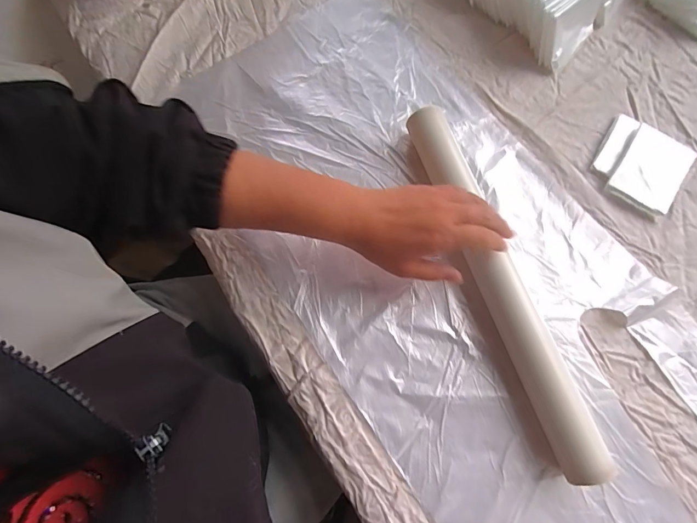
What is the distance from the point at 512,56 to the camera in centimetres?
45.4

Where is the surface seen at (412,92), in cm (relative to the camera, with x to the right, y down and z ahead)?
(7.4, -19.4, 43.6)

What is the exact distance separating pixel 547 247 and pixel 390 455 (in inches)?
9.94

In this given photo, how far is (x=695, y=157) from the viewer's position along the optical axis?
0.41m

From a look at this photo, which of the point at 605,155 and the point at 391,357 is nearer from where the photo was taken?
the point at 391,357

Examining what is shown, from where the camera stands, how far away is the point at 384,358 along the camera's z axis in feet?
1.16

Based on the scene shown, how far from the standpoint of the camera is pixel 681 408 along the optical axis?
0.34 m

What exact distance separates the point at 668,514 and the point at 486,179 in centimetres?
33.4

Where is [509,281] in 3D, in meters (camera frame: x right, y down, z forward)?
(0.150, 0.019, 0.351)

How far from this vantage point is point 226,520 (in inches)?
6.38

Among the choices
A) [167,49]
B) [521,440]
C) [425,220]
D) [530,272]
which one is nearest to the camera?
[425,220]

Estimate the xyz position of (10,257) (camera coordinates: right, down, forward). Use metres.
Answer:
(-0.170, -0.002, 0.191)

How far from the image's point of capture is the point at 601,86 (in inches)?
17.31

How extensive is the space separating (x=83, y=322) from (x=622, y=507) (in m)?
0.43

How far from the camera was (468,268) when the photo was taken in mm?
360

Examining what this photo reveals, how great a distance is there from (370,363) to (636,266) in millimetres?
281

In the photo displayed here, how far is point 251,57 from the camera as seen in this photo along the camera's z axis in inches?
17.42

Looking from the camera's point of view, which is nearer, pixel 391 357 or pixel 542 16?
pixel 391 357

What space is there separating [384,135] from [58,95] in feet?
0.95

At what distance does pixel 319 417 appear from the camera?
34.4 cm

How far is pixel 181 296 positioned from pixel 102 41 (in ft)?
1.05

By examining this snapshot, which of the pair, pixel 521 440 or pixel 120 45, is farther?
pixel 120 45

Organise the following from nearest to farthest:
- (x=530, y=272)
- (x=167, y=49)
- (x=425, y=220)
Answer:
(x=425, y=220)
(x=530, y=272)
(x=167, y=49)
